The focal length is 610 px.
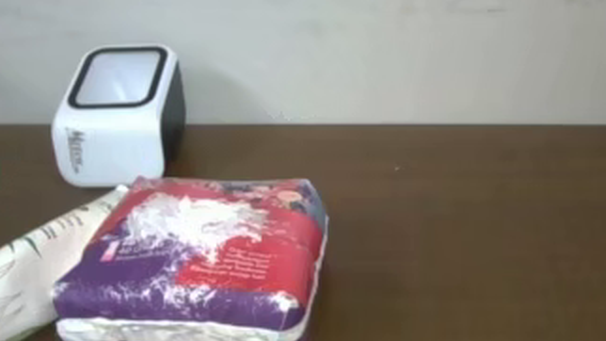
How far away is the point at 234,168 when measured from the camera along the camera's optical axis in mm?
564

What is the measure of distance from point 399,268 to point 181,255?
0.150 metres

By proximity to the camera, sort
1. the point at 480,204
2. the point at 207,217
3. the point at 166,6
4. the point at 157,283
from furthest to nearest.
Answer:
1. the point at 166,6
2. the point at 480,204
3. the point at 207,217
4. the point at 157,283

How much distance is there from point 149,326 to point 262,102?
34.9 centimetres

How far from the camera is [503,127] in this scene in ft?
1.988

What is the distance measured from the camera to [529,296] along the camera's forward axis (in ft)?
1.213

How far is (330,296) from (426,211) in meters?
0.124

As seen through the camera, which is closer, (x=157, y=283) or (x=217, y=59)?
(x=157, y=283)

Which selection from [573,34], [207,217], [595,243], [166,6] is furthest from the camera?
[166,6]

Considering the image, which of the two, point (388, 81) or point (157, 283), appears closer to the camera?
point (157, 283)

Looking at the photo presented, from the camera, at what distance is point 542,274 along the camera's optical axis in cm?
39.0

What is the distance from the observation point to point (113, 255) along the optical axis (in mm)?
349

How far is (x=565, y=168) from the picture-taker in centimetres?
51.8

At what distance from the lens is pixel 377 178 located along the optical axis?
52.5cm

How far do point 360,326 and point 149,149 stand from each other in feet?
0.832

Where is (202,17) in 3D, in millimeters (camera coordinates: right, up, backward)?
(-94, 146, -611)

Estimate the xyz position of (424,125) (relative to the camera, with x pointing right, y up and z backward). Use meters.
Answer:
(0.127, 0.046, -0.625)

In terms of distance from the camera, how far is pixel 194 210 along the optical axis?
37.4 cm

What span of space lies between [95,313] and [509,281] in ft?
0.818

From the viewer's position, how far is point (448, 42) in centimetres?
58.2

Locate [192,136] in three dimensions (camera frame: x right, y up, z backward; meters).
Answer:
(-0.107, 0.033, -0.632)

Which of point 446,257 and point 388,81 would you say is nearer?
point 446,257

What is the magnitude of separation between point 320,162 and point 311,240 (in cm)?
20.6
